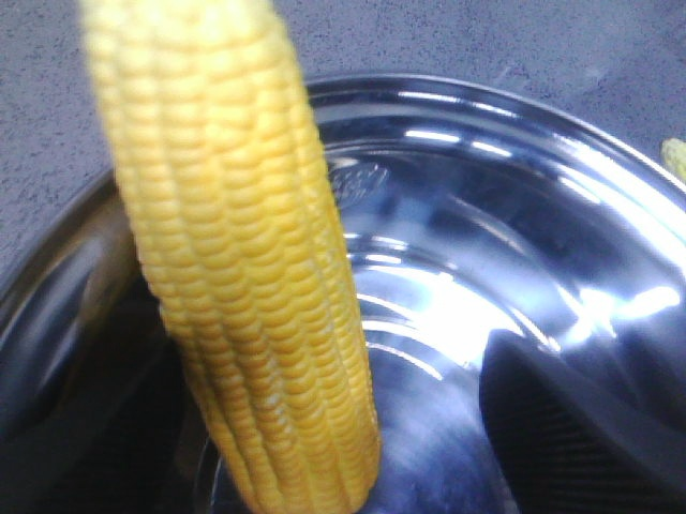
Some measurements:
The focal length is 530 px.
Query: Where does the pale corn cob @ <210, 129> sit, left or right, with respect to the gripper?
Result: left
